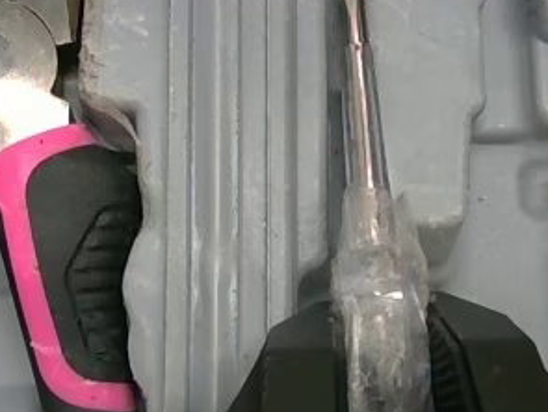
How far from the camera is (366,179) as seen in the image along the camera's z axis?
112mm

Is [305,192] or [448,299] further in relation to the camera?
[305,192]

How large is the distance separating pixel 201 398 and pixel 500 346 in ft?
0.16

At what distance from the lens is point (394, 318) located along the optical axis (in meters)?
0.09

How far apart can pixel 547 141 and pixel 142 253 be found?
0.07 metres

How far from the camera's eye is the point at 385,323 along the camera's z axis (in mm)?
89

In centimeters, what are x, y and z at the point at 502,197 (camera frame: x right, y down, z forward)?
(4.1, -0.1, 12.8)

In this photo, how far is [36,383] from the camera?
11.6 centimetres

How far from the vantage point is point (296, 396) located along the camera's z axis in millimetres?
74

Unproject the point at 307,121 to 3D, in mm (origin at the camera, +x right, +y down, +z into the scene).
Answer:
(6, -13, 118)

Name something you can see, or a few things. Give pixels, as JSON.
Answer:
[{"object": "clear-handled screwdriver", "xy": [359, 128]}]

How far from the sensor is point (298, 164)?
0.382 ft

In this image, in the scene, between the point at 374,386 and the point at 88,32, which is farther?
the point at 88,32

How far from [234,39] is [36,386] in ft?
0.21

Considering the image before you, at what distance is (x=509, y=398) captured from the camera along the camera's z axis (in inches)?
2.75

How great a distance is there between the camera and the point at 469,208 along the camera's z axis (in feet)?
0.42

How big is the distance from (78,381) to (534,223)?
0.264 ft

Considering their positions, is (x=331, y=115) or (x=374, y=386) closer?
(x=374, y=386)
